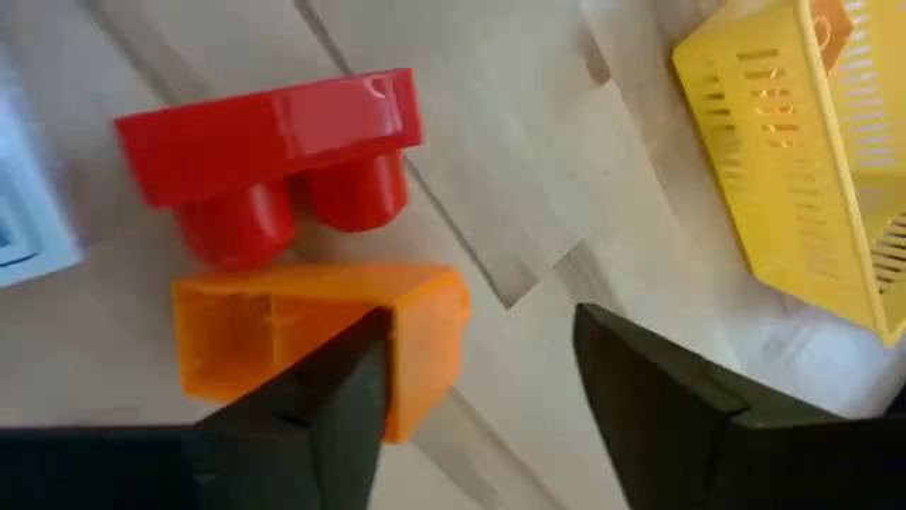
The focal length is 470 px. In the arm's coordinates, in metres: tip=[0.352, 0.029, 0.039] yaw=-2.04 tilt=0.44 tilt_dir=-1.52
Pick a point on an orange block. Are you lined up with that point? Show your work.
Orange block: at (411, 319)
Going straight down, the gripper lands at: (460, 309)
Offset right in the image ~ -0.021 m
Offset up in the image ~ 0.005 m, after correcting for the viewing angle (in raw pixels, the point is below the landing spot)
Image right, in the arm's axes = (cos(yaw), sin(yaw)) = (cos(-2.04), sin(-2.04)) = (-0.452, -0.892)
Image up, in the arm's axes = (-sin(yaw), cos(yaw)) = (0.892, -0.452)
Move = offset right * image right + offset up * image up = -0.021 * (-0.452, -0.892) + 0.005 * (0.892, -0.452) = (0.014, 0.016) m
Goal = tip + move = (0.352, 0.029) + (0.014, 0.016) = (0.366, 0.045) m
Length of the move = sqrt(0.014**2 + 0.016**2) = 0.021 m
Lined up (within 0.02 m)? 0.021 >= 0.02, so no
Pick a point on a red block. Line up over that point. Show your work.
Red block: at (269, 135)
Going straight down, the gripper lands at: (460, 309)
Offset right in the image ~ -0.047 m
Offset up in the image ~ 0.044 m
Image right, in the arm's axes = (cos(yaw), sin(yaw)) = (cos(-2.04), sin(-2.04)) = (-0.452, -0.892)
Image up, in the arm's axes = (-sin(yaw), cos(yaw)) = (0.892, -0.452)
Move = offset right * image right + offset up * image up = -0.047 * (-0.452, -0.892) + 0.044 * (0.892, -0.452) = (0.060, 0.022) m
Goal = tip + move = (0.352, 0.029) + (0.060, 0.022) = (0.412, 0.051) m
Length of the move = sqrt(0.060**2 + 0.022**2) = 0.064 m
Lined up before the move (within 0.02 m)? 0.064 >= 0.02, so no
